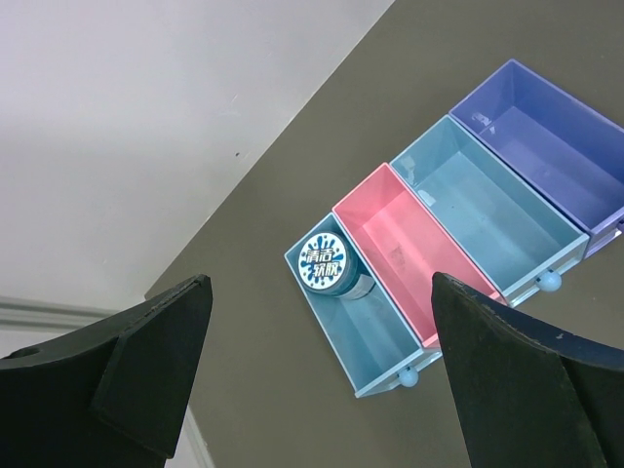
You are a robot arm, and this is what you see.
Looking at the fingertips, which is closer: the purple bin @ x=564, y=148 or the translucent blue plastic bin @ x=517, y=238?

the translucent blue plastic bin

